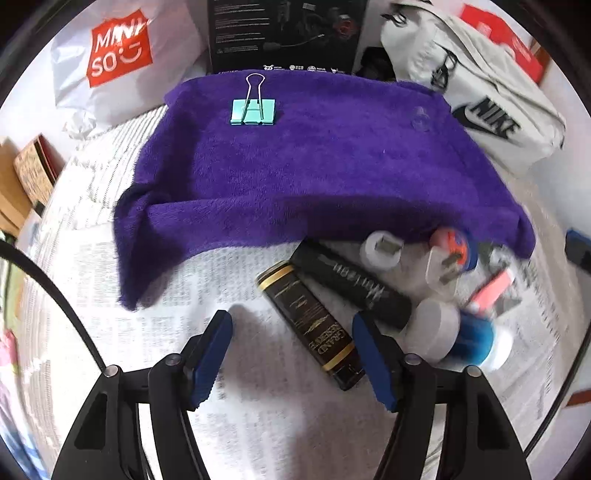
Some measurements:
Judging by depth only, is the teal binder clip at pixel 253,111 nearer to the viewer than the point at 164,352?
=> no
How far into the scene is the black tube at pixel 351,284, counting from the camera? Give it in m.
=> about 0.123 m
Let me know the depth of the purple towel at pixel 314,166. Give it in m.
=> about 0.168 m
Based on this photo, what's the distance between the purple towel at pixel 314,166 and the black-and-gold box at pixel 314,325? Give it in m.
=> about 0.120 m
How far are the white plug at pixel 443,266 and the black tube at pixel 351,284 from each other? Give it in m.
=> about 0.058 m
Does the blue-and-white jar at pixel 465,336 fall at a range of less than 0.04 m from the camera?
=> no
